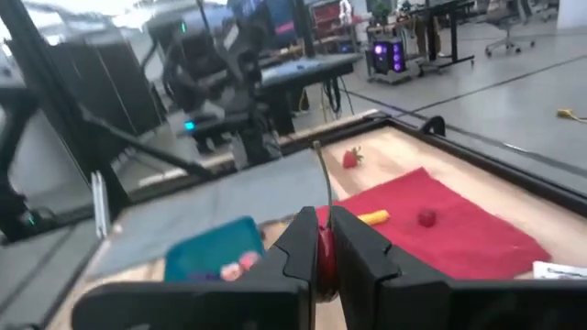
So how far away from us is the spot at [451, 165] in this picture?
54.6 centimetres.
Does the red cherry at [326, 259] appear deeper in the image than the spot at [361, 266]?
yes
How far back from the lens is the spot at [565, 120]?
I'd say 228.5 centimetres.
